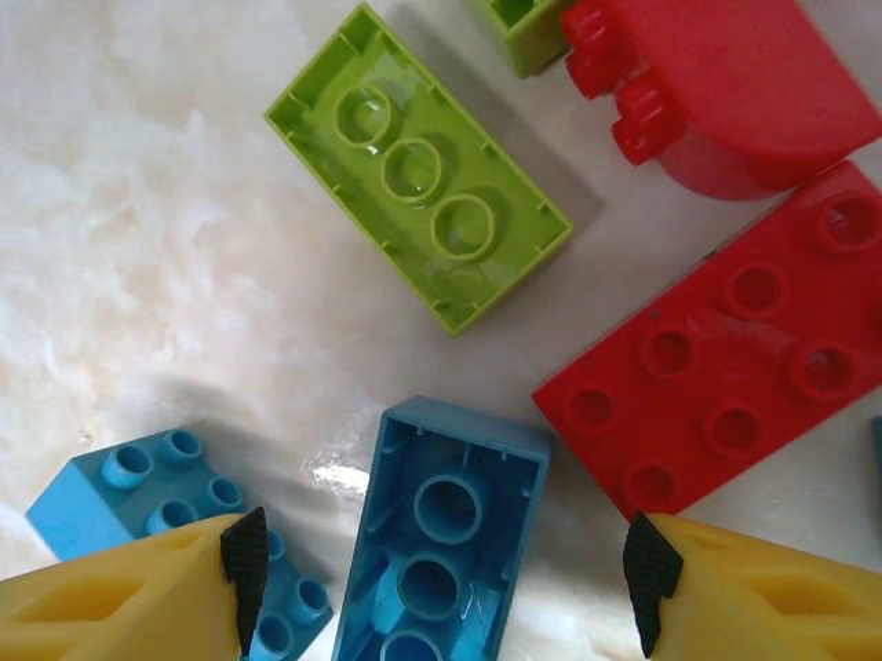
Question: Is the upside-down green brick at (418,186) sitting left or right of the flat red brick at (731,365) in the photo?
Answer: left

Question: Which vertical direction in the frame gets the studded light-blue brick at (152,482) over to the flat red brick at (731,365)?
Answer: up

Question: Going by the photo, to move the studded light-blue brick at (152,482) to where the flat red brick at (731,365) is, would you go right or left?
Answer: right

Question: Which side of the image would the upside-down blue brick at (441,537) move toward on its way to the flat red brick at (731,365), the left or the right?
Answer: right

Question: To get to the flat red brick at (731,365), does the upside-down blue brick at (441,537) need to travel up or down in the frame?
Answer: up

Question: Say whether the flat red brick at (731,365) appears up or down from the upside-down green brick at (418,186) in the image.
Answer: down

